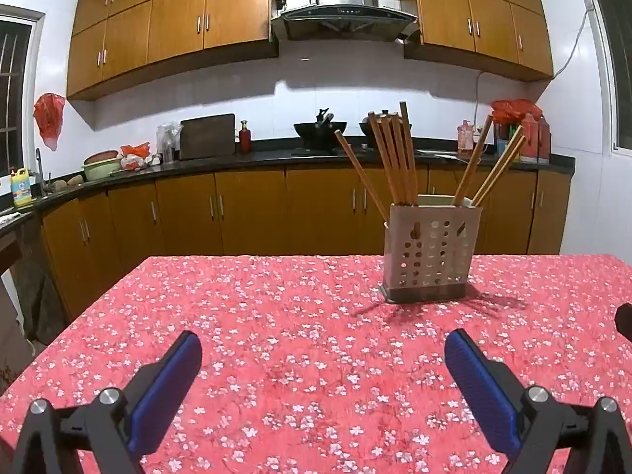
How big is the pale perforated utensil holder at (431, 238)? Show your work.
Actual size ≈ 15.7 cm
Edges: (427, 301), (435, 195)
Apparent size = √((435 - 427)² + (301 - 195)²) = 106 px
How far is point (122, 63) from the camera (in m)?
1.317
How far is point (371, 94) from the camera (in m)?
1.823
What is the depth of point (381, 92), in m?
1.818
